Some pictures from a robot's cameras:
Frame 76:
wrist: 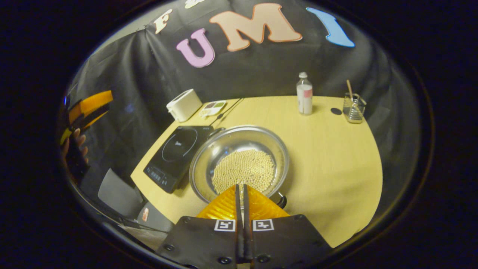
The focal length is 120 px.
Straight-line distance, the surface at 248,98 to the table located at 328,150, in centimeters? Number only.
55.9
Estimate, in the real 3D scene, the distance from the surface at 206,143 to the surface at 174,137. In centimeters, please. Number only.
26.6
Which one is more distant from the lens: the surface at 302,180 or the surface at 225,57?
surface at 225,57
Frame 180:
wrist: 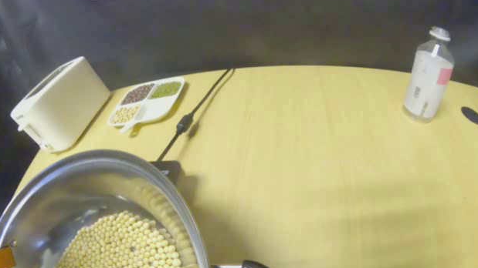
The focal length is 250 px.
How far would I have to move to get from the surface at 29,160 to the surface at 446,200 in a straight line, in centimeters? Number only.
86.1
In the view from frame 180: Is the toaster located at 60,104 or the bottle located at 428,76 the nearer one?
bottle
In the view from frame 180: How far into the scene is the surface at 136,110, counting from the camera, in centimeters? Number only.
48.0
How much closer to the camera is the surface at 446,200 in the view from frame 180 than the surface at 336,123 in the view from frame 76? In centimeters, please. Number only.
11.7
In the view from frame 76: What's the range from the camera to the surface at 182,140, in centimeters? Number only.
47.1
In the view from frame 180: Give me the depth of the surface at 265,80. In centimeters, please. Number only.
50.2
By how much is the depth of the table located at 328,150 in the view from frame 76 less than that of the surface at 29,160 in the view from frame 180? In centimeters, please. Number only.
16.9
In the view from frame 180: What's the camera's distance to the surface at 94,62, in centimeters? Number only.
55.0
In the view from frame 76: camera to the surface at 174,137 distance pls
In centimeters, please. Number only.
51.8
